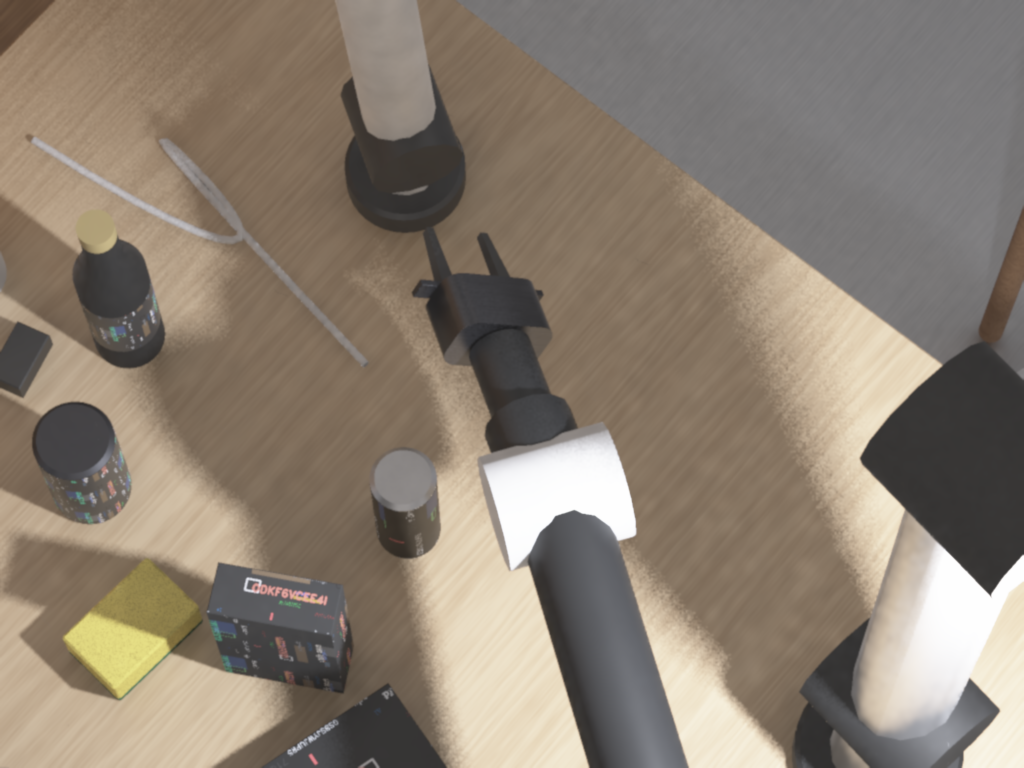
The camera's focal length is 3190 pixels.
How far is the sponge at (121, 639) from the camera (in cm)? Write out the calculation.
True size ≈ 9.8 cm
Endpoints: (89, 671), (177, 586)
Size in pixels = √((177 − 89)² + (671 − 586)²) = 122 px
Distance from the camera = focal length × true size / size in pixels = 3190 × 9.8 / 122 = 256.2 cm
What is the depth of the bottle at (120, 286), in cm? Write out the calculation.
True size ≈ 5.9 cm
Endpoints: (79, 300), (149, 277)
Size in pixels = √((149 − 79)² + (300 − 277)²) = 74 px
Distance from the camera = focal length × true size / size in pixels = 3190 × 5.9 / 74 = 254.3 cm
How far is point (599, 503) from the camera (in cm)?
230.3
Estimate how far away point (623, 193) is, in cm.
272.6
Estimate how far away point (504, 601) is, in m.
2.60
